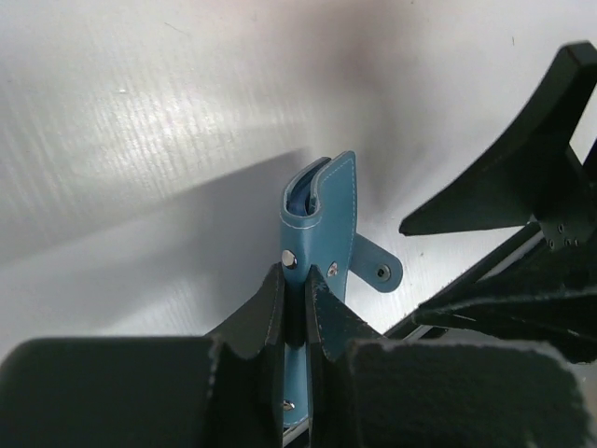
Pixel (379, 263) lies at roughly 18.2cm from the camera.
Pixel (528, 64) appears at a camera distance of 30.1cm.
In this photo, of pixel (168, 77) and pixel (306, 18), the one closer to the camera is pixel (168, 77).
